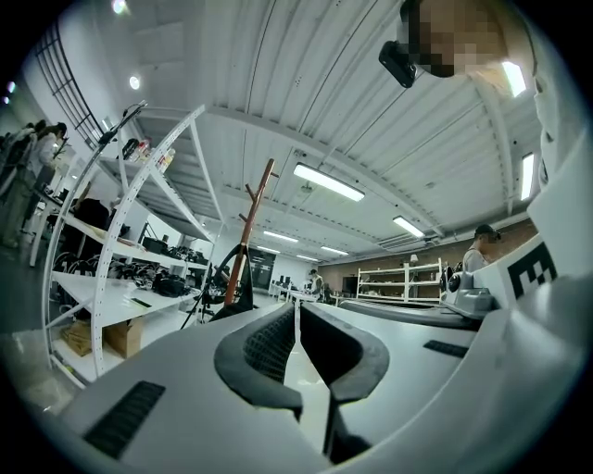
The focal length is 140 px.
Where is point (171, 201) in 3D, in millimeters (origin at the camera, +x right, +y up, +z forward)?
(-860, 248, 763)

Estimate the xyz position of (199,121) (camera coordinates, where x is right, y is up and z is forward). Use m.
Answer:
(-1.436, 1.718, 1.470)

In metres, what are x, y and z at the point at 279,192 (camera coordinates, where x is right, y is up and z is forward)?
(-0.385, 1.011, 3.033)

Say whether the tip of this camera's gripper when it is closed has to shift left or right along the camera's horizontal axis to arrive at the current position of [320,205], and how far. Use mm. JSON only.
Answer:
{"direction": "right", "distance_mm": 543}

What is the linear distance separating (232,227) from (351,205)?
13.313ft

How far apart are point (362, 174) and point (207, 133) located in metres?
2.51

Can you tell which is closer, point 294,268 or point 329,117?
point 329,117

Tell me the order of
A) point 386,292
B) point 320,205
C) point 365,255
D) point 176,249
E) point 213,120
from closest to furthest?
point 176,249 < point 213,120 < point 320,205 < point 386,292 < point 365,255

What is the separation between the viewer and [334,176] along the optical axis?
2265 mm

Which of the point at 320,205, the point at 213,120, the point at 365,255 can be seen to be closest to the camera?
the point at 213,120

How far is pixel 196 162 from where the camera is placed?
0.97m

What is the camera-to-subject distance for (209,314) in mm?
2256

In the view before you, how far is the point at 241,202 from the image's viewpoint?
3638 mm

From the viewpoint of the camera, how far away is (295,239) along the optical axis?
4779 mm

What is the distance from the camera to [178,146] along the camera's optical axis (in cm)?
79.5

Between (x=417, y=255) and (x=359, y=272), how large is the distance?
1.97m

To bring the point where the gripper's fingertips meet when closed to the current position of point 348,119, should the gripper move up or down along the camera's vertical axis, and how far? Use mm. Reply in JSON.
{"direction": "up", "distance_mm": 1466}

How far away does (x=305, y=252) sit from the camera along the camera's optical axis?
5.13 metres

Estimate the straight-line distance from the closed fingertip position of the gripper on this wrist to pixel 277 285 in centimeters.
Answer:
509.1

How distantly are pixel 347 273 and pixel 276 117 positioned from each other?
5.06 meters

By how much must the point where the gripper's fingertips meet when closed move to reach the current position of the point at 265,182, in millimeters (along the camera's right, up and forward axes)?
(-172, 340, 590)

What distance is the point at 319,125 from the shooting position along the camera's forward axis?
4.885 ft

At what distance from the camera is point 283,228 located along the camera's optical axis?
4.81m

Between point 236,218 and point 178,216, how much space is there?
3641mm

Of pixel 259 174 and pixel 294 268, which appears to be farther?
pixel 294 268

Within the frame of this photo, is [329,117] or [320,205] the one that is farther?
[320,205]

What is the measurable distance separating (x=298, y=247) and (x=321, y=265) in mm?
1175
